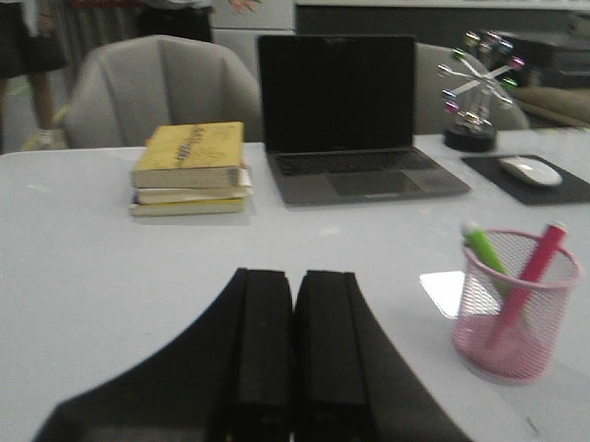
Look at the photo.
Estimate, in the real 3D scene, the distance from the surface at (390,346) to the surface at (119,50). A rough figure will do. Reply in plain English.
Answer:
The direct distance between the surface at (390,346) and the surface at (119,50) works out to 112 cm.
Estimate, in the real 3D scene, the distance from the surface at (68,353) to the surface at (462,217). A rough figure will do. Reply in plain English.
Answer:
The direct distance between the surface at (68,353) and the surface at (462,217) works out to 51 cm.
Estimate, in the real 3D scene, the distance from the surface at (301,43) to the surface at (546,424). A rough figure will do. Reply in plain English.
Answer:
The direct distance between the surface at (301,43) and the surface at (546,424) works out to 65 cm.
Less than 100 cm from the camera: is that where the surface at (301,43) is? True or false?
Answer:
true
